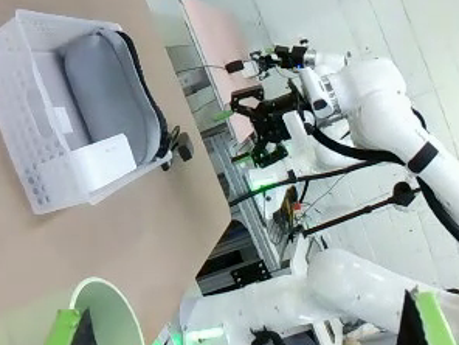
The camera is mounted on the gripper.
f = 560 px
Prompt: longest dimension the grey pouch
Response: Approx. 0.188 meters

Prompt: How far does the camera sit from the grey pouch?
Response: Approx. 0.735 meters

